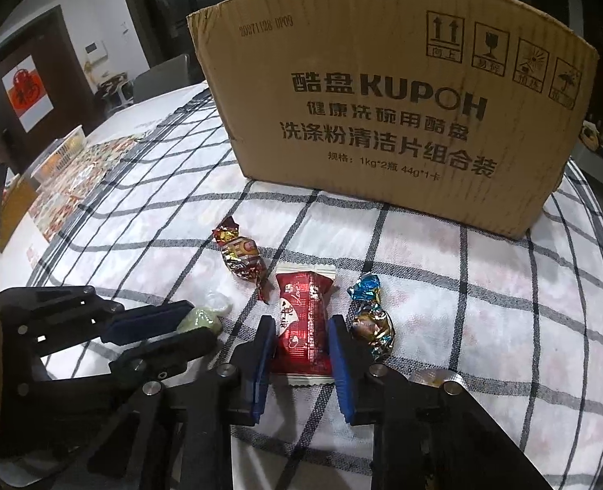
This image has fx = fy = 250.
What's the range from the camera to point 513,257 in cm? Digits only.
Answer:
12.9
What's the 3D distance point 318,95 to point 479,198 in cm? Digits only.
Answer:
11.4
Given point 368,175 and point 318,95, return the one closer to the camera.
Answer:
point 318,95
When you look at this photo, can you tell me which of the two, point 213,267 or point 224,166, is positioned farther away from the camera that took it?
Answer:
point 224,166
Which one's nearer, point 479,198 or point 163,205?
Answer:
point 479,198
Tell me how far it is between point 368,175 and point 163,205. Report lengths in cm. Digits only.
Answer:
19.1
